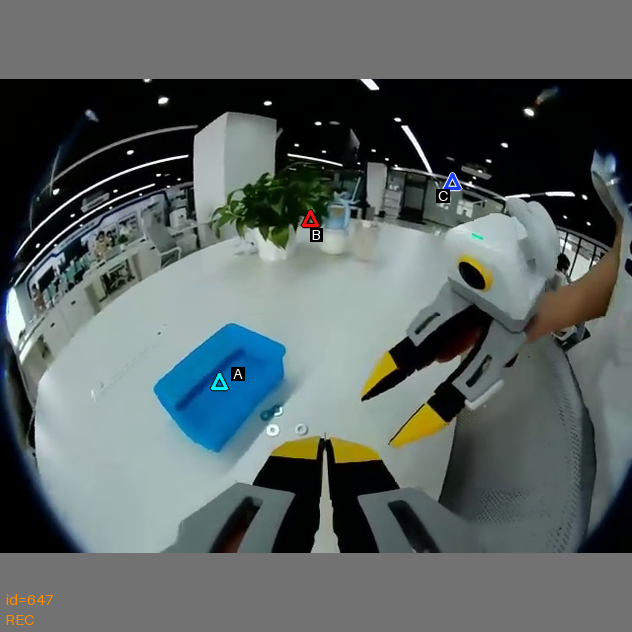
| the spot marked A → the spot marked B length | 0.505 metres |
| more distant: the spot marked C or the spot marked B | the spot marked C |
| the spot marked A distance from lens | 0.285 metres |
